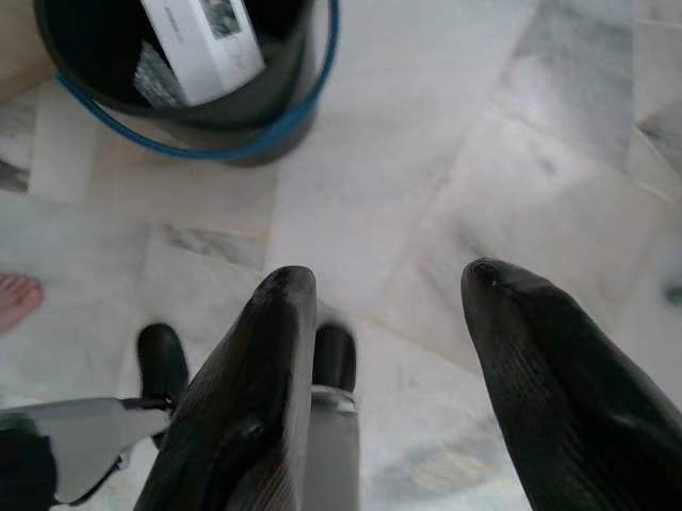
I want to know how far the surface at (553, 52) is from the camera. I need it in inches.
25.9 in
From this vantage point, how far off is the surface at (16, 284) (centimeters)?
69.9 cm
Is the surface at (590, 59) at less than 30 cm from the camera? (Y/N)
N
